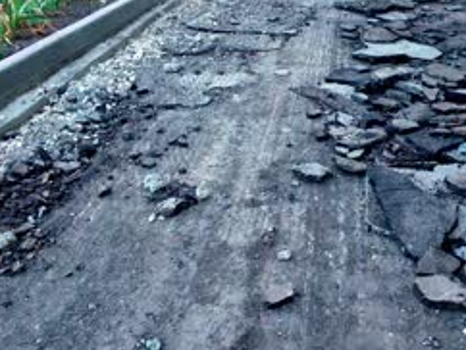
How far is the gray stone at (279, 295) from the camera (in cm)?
244.7
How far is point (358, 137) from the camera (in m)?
3.746
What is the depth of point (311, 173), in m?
3.378
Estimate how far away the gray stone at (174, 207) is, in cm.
310.2
